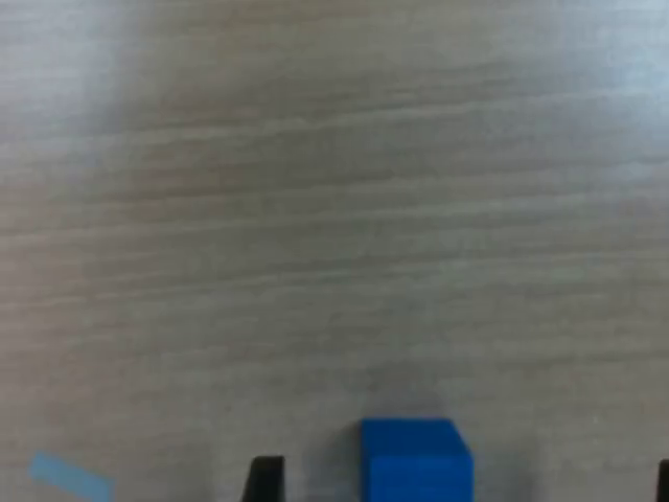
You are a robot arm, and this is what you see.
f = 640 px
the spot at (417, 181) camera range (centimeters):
17.2
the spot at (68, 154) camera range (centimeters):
16.8
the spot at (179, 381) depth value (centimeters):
17.6
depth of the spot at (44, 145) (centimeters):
16.7
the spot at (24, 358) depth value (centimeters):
17.4
